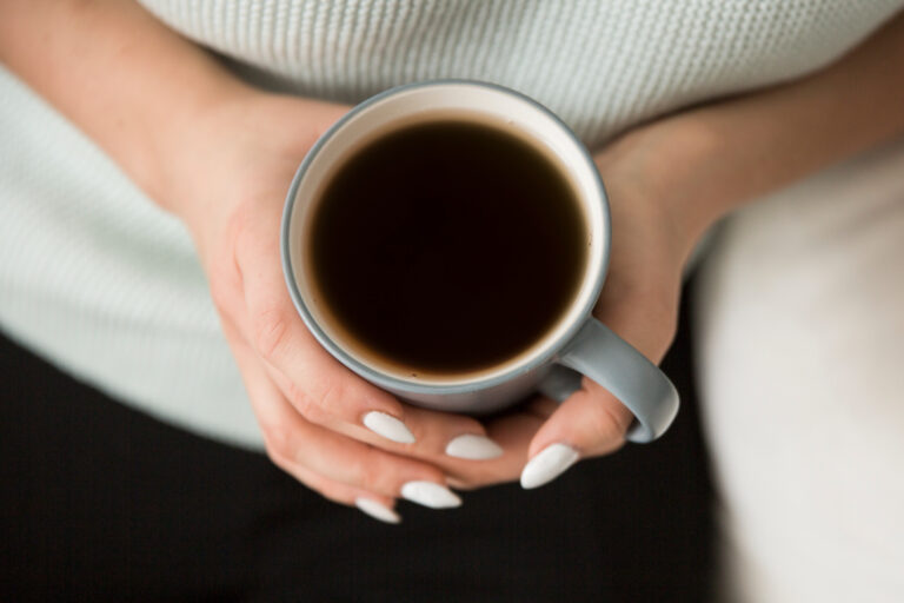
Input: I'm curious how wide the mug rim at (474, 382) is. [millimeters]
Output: 83 mm
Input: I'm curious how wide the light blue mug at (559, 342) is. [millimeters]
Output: 83 mm
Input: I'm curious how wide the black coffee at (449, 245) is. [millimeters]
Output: 78 mm
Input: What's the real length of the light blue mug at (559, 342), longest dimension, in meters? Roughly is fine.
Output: 0.12 m
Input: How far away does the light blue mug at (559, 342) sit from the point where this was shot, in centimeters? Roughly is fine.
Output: 28 cm
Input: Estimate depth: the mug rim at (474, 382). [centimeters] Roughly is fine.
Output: 29 cm
